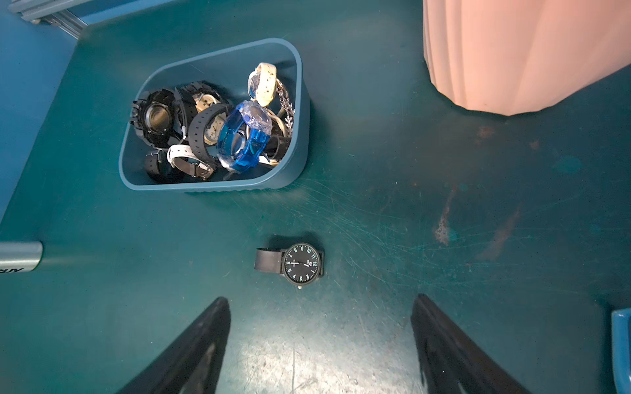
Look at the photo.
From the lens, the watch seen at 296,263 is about 232 millimetres away.
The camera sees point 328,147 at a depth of 274 millimetres.
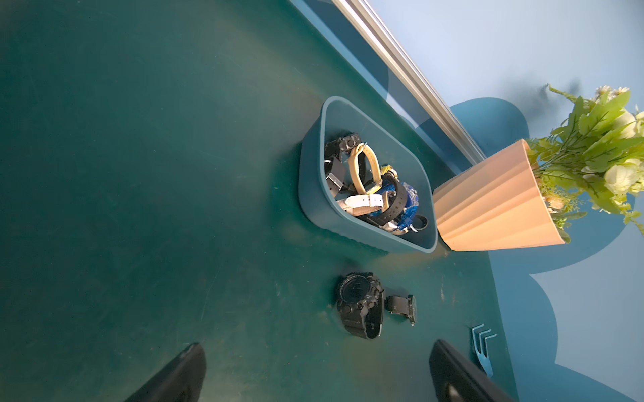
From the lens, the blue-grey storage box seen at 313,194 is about 248 millimetres away.
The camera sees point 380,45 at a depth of 389 millimetres.
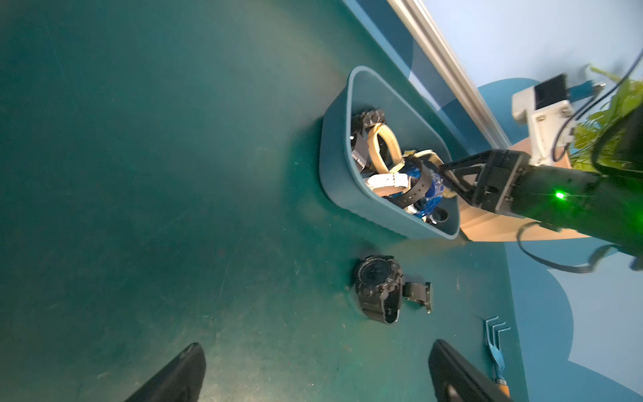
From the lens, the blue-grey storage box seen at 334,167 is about 240 millimetres away.
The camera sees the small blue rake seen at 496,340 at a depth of 476 millimetres.
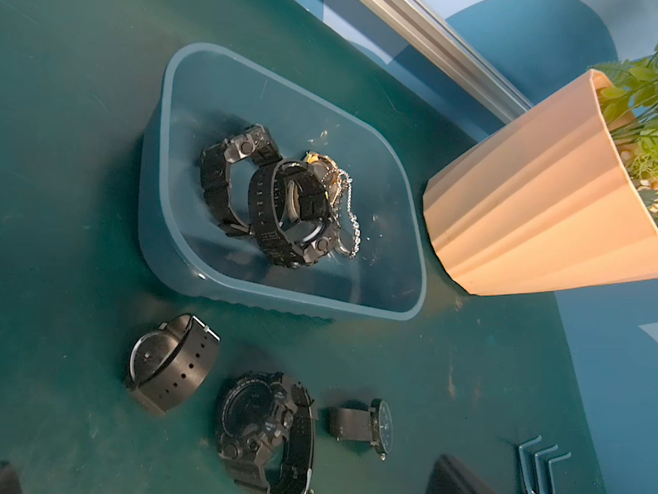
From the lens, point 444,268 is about 518 millimetres away.
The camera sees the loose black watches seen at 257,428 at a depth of 237 millimetres.
